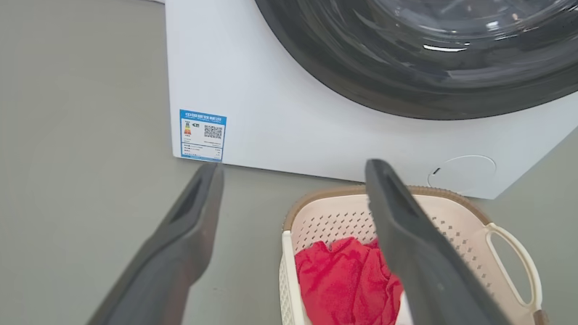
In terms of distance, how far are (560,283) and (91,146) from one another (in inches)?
34.04

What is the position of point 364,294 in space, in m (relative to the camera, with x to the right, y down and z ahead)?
(0.105, 0.184, 0.504)

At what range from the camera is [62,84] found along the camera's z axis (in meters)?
0.663

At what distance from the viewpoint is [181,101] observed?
0.493 meters

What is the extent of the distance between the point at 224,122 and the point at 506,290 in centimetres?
45.8

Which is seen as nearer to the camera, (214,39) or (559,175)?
(214,39)

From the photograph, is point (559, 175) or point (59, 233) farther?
point (559, 175)

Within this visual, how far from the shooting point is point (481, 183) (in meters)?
0.659

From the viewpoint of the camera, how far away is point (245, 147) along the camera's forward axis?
0.567m

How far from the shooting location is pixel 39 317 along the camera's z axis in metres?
0.432

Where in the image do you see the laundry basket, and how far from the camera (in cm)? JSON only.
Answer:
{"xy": [475, 225], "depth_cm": 52.9}

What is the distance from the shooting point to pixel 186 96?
488 millimetres

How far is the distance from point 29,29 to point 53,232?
19.41 inches

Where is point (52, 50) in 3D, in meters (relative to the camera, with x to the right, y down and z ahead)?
(-0.473, -0.225, 0.713)

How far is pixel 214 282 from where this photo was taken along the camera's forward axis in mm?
501

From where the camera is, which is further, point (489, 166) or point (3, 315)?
point (489, 166)

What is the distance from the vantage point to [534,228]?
71.8 cm

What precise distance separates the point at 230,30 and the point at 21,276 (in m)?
0.399
